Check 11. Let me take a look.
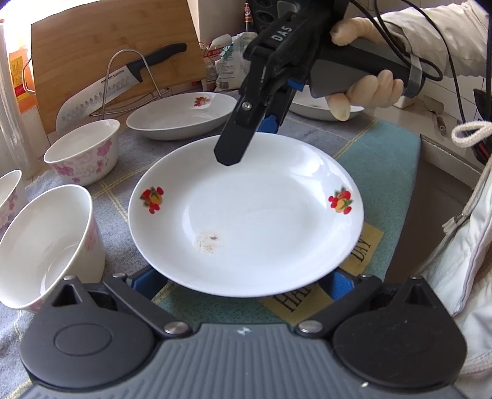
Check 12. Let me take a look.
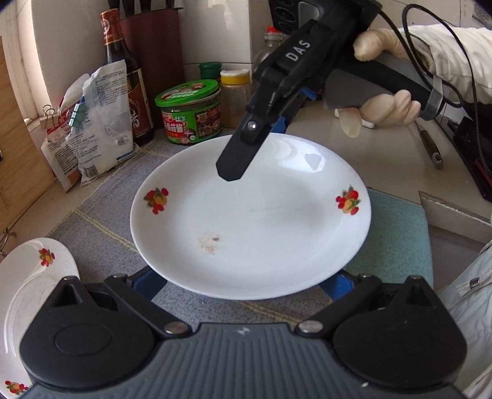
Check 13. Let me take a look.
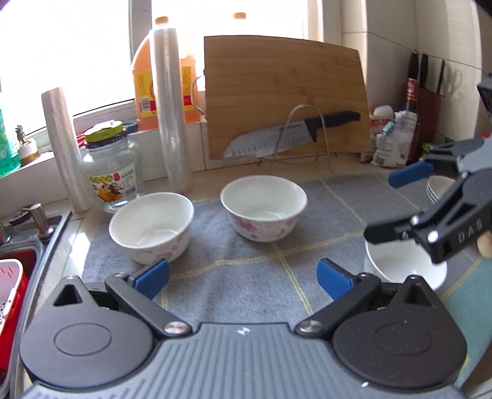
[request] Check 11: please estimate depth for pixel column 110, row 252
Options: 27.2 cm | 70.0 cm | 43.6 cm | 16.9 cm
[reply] 16.9 cm
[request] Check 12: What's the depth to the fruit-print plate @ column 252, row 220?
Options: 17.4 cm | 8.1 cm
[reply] 17.4 cm
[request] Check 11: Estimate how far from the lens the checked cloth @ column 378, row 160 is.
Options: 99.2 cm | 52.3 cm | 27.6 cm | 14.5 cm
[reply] 27.6 cm
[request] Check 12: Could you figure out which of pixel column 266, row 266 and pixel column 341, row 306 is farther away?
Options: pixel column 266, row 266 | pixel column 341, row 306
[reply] pixel column 266, row 266
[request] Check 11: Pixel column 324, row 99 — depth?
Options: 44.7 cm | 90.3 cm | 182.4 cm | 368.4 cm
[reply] 44.7 cm
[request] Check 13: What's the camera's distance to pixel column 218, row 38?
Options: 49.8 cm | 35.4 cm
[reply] 35.4 cm
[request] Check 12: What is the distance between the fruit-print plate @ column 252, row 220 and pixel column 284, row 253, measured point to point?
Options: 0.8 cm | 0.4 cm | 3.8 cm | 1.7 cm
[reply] 3.8 cm
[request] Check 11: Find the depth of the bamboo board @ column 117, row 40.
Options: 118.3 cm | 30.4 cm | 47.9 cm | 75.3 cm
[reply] 30.4 cm
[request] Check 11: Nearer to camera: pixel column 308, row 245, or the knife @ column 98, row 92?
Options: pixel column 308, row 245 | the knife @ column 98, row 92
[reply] pixel column 308, row 245
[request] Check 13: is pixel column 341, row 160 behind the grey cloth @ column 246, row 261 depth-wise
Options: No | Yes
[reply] Yes
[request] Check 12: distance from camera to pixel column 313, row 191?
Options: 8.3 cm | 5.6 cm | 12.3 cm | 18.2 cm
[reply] 18.2 cm
